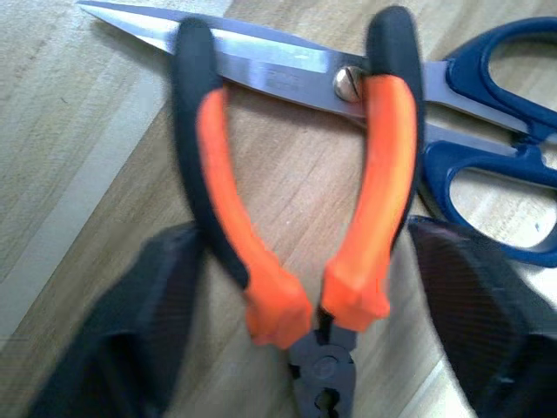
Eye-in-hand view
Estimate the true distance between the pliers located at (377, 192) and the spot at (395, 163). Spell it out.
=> ten millimetres
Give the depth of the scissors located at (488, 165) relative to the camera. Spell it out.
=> one hundred thirteen millimetres
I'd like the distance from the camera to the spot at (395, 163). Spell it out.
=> ninety-eight millimetres
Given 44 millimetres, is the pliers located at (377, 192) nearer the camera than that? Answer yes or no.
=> no
